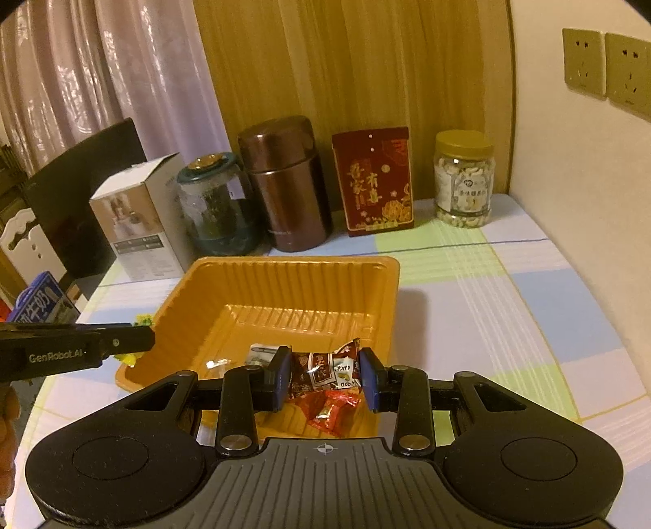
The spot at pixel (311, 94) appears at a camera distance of 42 cm.
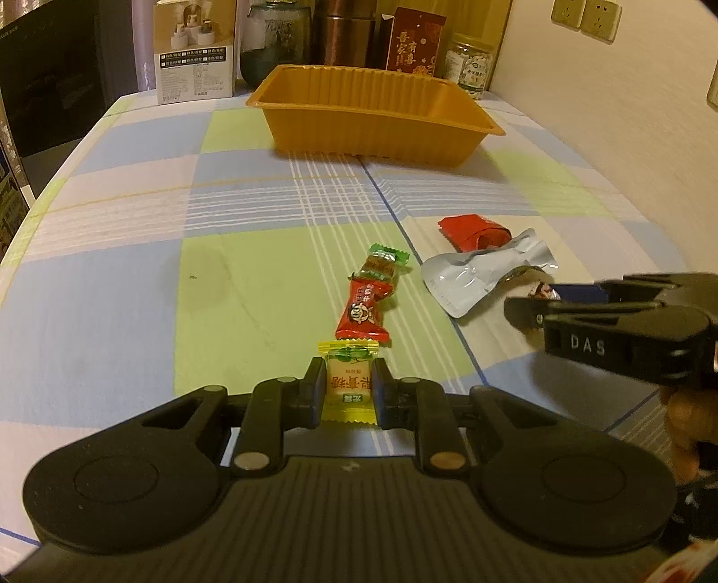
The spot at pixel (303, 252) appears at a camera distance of 25 cm.
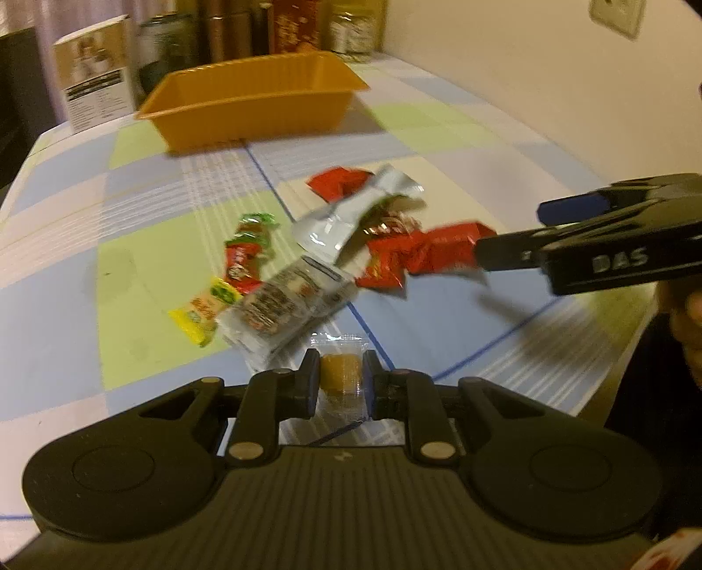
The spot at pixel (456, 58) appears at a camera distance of 55 cm.
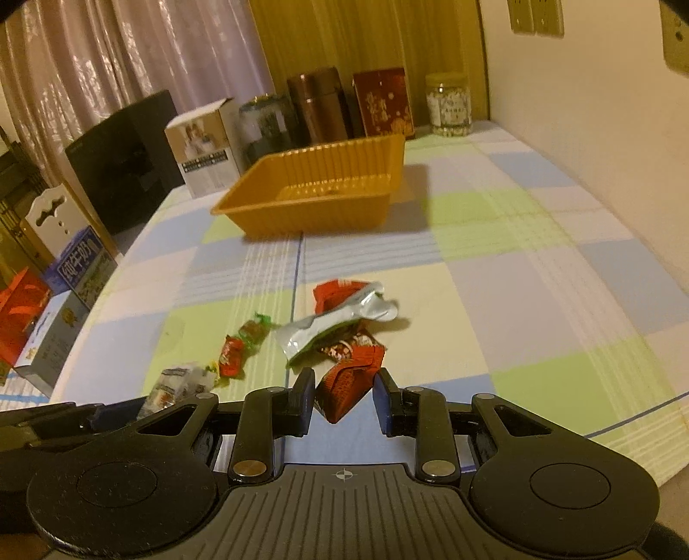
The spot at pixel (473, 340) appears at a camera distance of 27 cm.
